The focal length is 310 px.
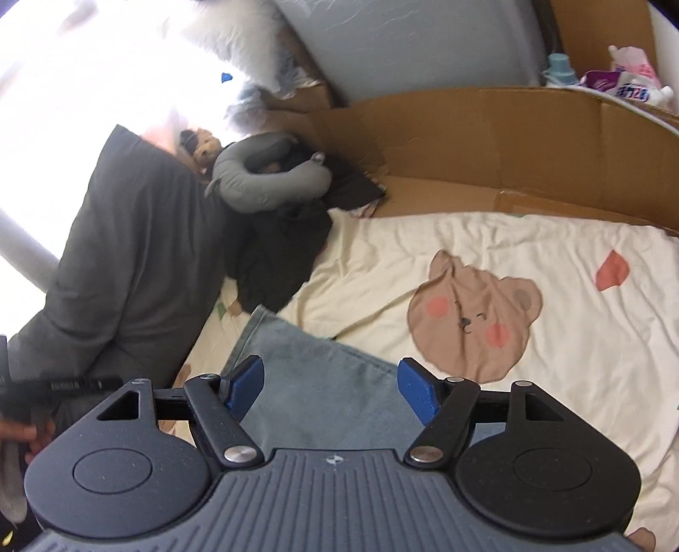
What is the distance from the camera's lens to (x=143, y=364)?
63.9cm

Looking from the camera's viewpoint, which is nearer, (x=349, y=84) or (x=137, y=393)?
(x=137, y=393)

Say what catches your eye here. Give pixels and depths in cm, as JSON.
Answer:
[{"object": "grey neck pillow", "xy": [267, 178], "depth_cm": 63.5}, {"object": "plush toy", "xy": [204, 145], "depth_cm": 69.8}]

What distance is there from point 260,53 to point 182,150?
31.9 centimetres

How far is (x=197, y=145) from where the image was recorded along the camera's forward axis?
2.292 ft

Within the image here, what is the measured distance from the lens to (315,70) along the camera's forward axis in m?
0.590

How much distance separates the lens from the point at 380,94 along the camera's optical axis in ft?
1.850

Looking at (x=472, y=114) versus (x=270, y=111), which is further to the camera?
(x=270, y=111)

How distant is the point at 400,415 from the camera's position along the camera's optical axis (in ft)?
1.288

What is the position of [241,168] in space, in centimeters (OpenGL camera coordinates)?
(-22.0, 27.4, -67.0)

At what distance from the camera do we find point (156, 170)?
61.1 centimetres

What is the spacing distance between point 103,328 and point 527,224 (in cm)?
89.7

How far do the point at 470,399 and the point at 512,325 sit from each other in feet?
1.213

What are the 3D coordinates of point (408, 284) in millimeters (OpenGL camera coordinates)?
(120, 4, -518)

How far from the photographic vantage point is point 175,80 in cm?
61.4

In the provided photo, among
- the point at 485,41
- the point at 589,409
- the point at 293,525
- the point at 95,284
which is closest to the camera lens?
the point at 293,525

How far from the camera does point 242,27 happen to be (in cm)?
48.0

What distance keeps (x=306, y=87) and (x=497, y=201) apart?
470 mm
